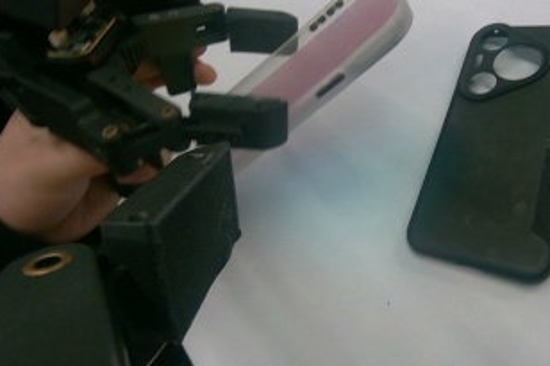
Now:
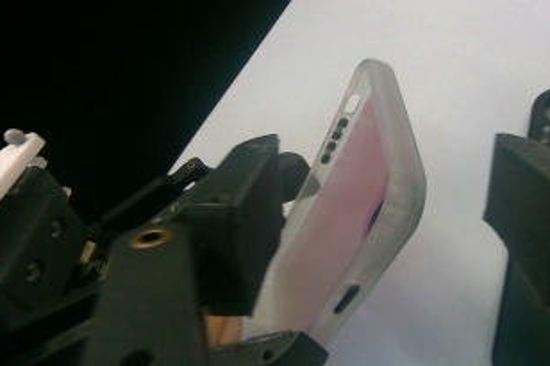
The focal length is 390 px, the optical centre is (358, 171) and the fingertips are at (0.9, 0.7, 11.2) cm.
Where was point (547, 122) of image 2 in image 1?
[481, 50]
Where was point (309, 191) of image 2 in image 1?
[286, 51]
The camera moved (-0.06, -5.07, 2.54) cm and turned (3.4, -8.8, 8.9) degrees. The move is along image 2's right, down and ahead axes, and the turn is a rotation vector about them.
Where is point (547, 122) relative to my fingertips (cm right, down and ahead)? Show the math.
Match in image 1: (481, 50)
Lens distortion: small
With the camera's turn undone = (481, 50) rotated by (-3.4, 8.8, -8.9) degrees = (528, 46)
Parallax in y = 46 - 122 = -76 px
Pixels from centre = 46 - 171 = -125 px
Depth = (focal length * move down - pixels from centre * move ahead) / parallax = (390 * (-5.07) - (-125) * 2.54) / (-76) = (-1977.3 - (-317.5)) / (-76) = -1659.8 / (-76) = 21.8 cm
Right of the camera = (x - centre x) * depth / focal length = (547 - 358) * 21.8 / 390 = 10.6 cm
Down from the camera = (y - centre y) * depth / focal length = (122 - 171) * 21.8 / 390 = -2.7 cm
From the fingertips = (right, down, depth) - fingertips = (10.6, -2.7, 21.8) - (0.9, 0.7, 11.2) = (9.7, -3.4, 10.6) cm
Is that point where the fingertips would close? no
